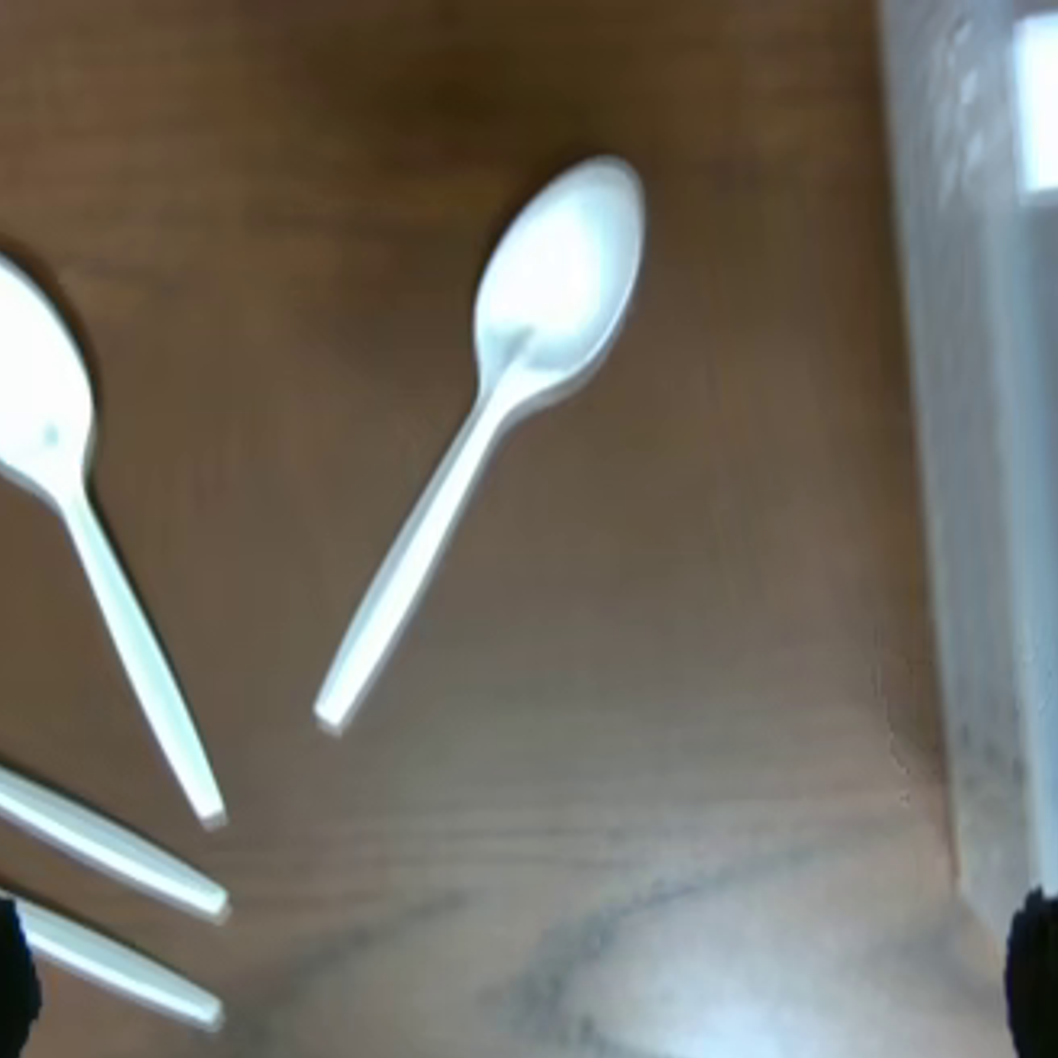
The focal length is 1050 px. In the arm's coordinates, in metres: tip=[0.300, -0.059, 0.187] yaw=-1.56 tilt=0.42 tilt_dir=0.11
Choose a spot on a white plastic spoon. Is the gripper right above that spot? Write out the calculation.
White plastic spoon: at (14, 369)
Going straight down, the gripper lands at: (533, 679)
Error right in the picture: about -0.144 m
Error up in the picture: about 0.084 m
Picture right, in the arm's axes = (cos(yaw), sin(yaw)) = (cos(-1.56), sin(-1.56)) = (0.011, -1.000)
Picture up, in the arm's axes = (-sin(yaw), cos(yaw)) = (1.000, 0.011)
Move = error right * picture right + error up * picture up = -0.144 * (0.011, -1.000) + 0.084 * (1.000, 0.011) = (0.082, 0.145) m
New position = tip + move = (0.300, -0.059) + (0.082, 0.145) = (0.382, 0.086) m
Length of the move = sqrt(0.082^2 + 0.145^2) = 0.167 m
Lined up (within 0.02 m)? 0.167 >= 0.02, so no
